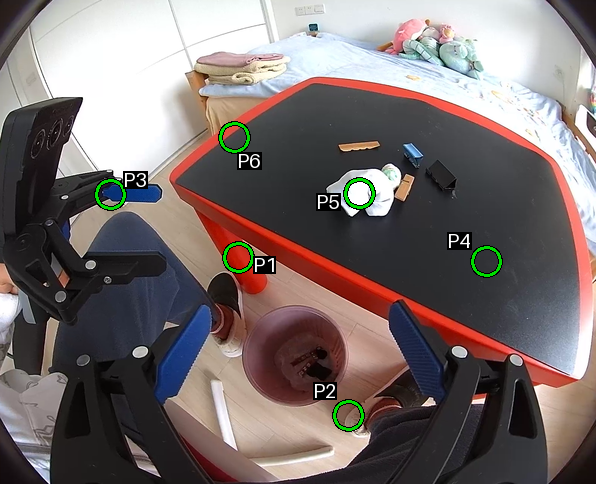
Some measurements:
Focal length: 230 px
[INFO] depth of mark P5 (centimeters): 21
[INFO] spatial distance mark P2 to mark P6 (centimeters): 68
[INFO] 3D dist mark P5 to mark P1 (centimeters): 42
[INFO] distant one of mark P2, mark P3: mark P2
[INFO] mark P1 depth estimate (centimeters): 57
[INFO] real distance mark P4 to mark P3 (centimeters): 37
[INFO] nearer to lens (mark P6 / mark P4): mark P4
